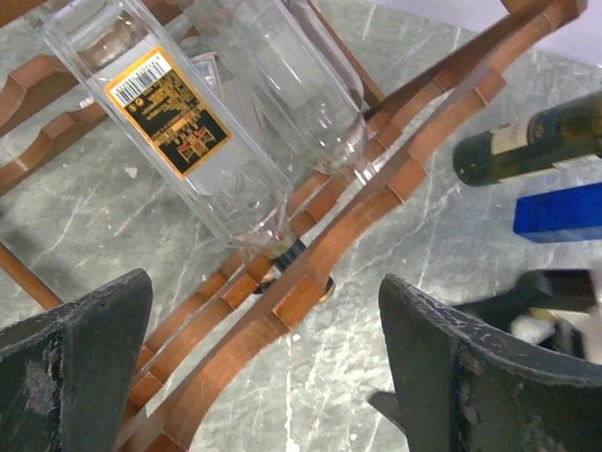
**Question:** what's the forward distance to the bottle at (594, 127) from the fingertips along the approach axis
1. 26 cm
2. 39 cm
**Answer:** 1

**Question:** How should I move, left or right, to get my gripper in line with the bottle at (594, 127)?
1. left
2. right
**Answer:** 2

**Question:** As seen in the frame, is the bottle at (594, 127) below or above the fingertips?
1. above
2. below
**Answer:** 1

